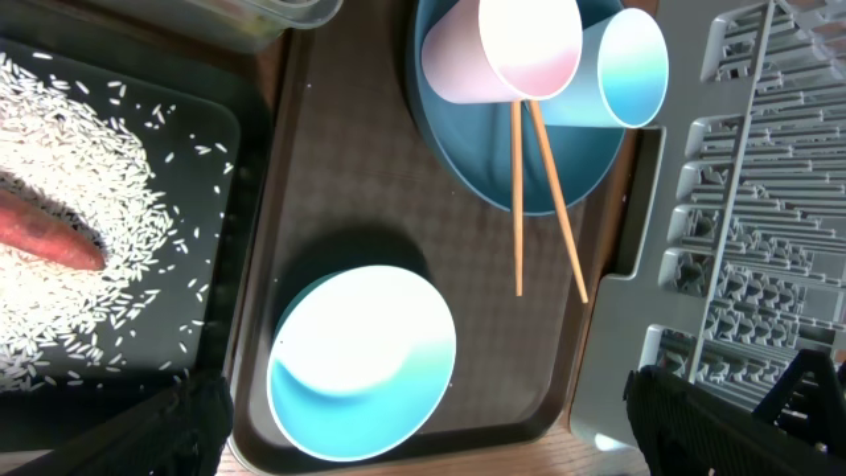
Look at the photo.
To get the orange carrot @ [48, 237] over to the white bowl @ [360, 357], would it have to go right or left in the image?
Right.
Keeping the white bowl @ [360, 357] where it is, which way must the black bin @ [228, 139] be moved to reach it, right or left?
Right.
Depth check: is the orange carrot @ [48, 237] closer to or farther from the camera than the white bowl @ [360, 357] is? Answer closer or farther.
Closer.
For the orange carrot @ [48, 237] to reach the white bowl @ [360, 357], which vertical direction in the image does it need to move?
Down.
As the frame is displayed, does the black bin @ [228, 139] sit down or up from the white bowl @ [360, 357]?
Up.
